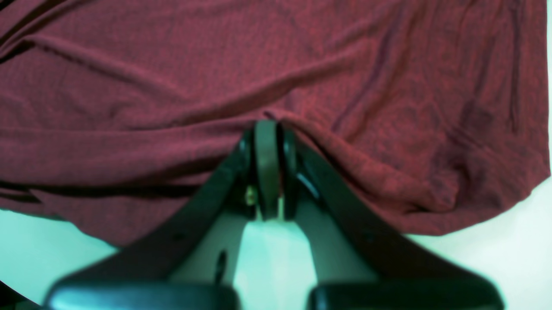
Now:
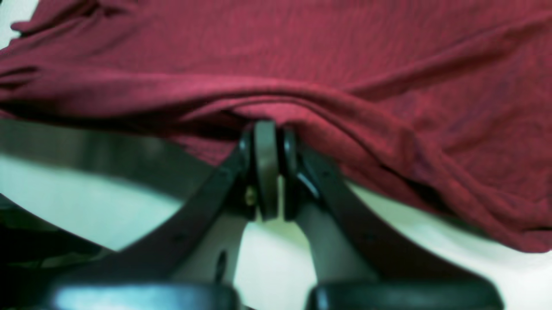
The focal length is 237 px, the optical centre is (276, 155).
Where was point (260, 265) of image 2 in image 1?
hidden
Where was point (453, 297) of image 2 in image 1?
on the gripper
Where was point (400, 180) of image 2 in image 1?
hidden
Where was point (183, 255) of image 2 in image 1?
on the gripper
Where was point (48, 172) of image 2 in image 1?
out of view
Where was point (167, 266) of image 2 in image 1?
on the gripper
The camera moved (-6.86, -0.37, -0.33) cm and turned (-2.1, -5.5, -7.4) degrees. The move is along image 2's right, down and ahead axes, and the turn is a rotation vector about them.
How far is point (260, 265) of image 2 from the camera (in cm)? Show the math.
In image 1: hidden, so can't triangulate
Depth by eye ≈ 18.5 cm
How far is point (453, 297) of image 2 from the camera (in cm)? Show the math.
In image 1: it moves with the camera, so can't triangulate
Depth by eye ≈ 3.8 cm
